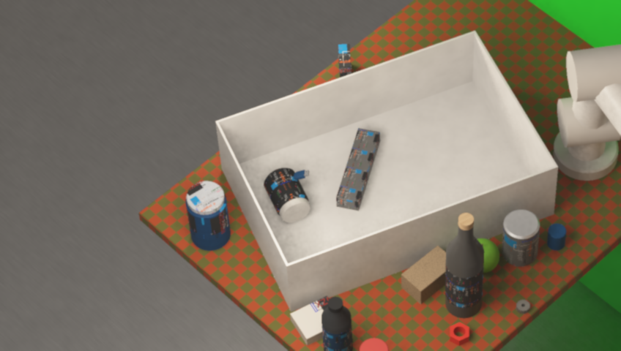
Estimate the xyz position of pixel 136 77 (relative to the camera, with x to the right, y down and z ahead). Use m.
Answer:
(-0.491, -0.276, 5.813)

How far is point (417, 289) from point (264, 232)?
1.092 ft

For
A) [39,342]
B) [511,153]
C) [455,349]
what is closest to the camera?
[455,349]

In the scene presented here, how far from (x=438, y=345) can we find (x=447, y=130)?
1.793 ft

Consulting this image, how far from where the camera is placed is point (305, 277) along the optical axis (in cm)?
416.0

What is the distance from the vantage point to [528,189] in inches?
166.75

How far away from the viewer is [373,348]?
4045 millimetres

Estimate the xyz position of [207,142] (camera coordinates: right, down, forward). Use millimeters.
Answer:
(-283, -90, 5666)

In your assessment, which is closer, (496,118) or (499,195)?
(499,195)

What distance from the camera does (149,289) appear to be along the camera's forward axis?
212.25 inches

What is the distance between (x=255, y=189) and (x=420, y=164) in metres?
0.361

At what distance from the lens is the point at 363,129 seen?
4459 mm

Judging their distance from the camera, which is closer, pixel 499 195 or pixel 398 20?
pixel 499 195

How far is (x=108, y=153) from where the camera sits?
566.0 cm

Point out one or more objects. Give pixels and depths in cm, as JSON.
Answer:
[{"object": "can", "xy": [521, 238], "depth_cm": 419.1}, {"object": "bottle", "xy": [337, 326], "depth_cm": 406.7}]

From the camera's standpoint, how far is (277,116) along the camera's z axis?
172.75 inches

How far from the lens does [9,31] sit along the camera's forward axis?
5.937m

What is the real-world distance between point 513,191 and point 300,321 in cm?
51.1
